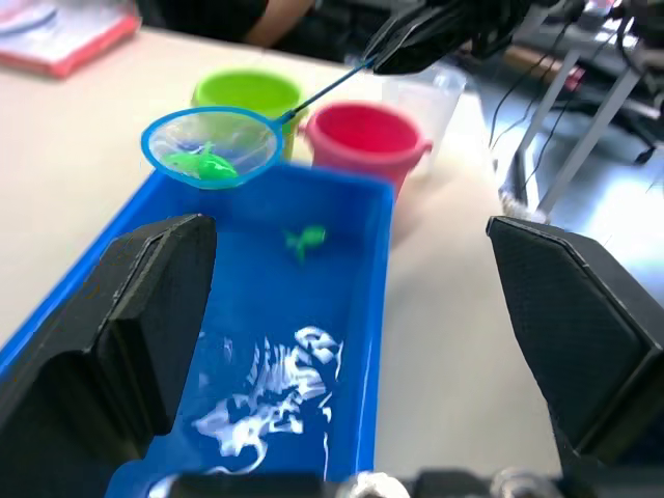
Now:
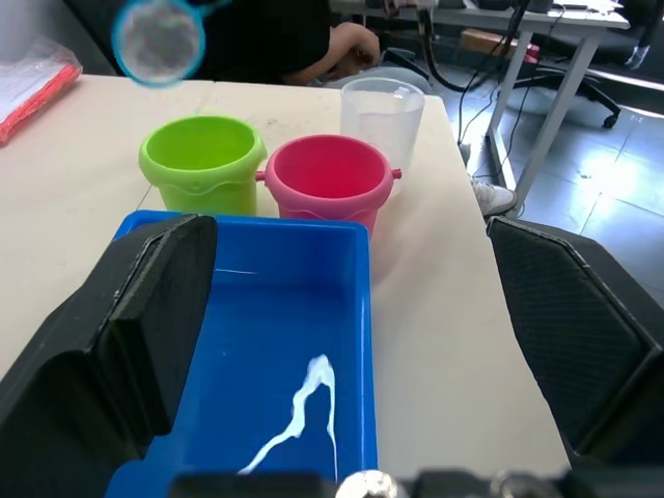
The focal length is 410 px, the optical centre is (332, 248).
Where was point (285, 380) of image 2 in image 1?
[299, 309]
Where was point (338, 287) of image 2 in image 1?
[357, 241]
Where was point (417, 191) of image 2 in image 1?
[442, 176]
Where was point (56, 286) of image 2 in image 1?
[100, 202]
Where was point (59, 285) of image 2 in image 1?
[103, 201]
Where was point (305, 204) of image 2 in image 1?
[339, 158]
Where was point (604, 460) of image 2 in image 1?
on the gripper
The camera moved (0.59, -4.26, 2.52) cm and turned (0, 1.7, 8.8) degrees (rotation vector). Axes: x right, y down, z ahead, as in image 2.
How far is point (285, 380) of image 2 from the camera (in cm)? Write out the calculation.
Match in image 1: (299, 309)
Lens distortion: small
With the camera's turn undone = (299, 309) rotated by (0, -1.7, -8.8) degrees = (297, 314)
Disparity in y = 314 - 380 = -66 px
Pixels from centre = 314 - 248 = 66 px
Depth = (focal length · move down - pixels from centre · move ahead) / disparity = (410 · (-4.26) - 66 · 2.52) / (-66) = (-1746.6 - 166.32) / (-66) = -1912.92 / (-66) = 29.0 cm
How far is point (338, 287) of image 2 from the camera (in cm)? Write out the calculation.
Match in image 1: (357, 241)
Lens distortion: small
With the camera's turn undone = (357, 241) rotated by (0, -1.7, -8.8) degrees = (343, 238)
Disparity in y = 238 - 287 = -49 px
Pixels from centre = 238 - 248 = -10 px
Depth = (focal length · move down - pixels from centre · move ahead) / disparity = (410 · (-4.26) - (-10) · 2.52) / (-49) = (-1746.6 - (-25.2)) / (-49) = -1721.4 / (-49) = 35.1 cm
